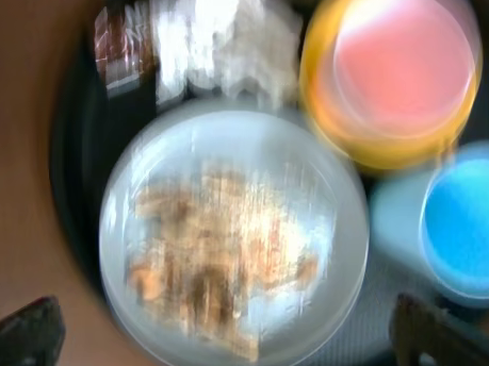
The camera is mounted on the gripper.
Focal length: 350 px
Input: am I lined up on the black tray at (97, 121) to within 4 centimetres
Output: No.
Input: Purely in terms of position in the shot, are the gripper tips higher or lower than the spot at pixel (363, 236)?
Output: Lower.
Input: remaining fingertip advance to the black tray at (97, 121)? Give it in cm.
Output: 17.8 centimetres.
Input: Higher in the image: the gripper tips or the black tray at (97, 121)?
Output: The black tray at (97, 121).
